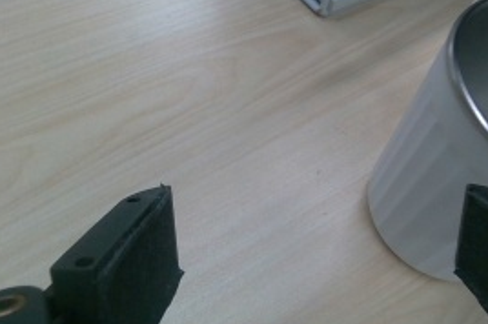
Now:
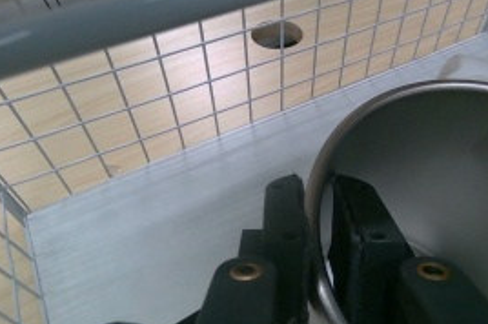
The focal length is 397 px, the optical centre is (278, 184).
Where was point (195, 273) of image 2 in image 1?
out of view
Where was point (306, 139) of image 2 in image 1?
out of view
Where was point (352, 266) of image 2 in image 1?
on the gripper
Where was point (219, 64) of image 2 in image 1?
out of view
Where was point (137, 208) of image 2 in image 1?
out of view
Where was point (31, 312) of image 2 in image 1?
out of view
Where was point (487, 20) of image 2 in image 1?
out of view
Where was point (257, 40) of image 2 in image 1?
out of view
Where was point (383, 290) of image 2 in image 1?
on the gripper
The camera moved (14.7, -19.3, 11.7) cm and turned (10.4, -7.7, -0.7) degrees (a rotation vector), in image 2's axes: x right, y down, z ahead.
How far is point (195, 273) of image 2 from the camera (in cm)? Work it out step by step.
Same point in image 1: out of view, so can't triangulate
Depth ≈ 21.0 cm
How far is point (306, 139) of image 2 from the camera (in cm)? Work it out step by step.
Same point in image 1: out of view, so can't triangulate
Depth ≈ 27.2 cm
